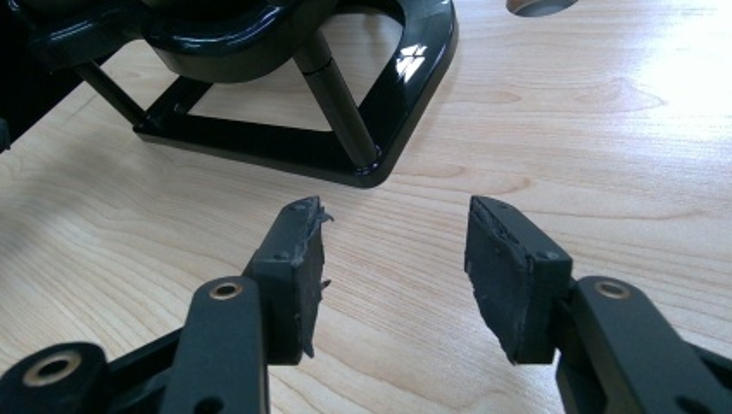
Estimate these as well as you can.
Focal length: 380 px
the surface at (377, 111) distance to camera	23.4cm
distance from camera to the surface at (525, 183)	18.4cm
camera range to the surface at (361, 388)	15.5cm
viewer distance to the surface at (506, 107)	21.6cm
the surface at (677, 21) camera distance	20.9cm
closer one (the surface at (529, 204), the surface at (530, 269))	The surface at (530, 269)
